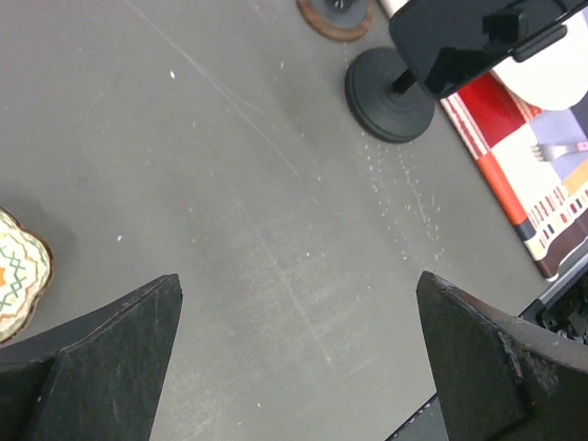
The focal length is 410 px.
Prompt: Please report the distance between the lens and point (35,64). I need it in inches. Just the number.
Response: 14

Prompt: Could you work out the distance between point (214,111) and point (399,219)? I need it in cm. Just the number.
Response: 22

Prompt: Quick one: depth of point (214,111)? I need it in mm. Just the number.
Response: 392

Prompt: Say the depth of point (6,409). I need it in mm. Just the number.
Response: 62

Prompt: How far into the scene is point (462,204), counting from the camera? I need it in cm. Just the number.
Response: 48

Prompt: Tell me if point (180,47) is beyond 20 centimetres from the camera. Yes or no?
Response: yes

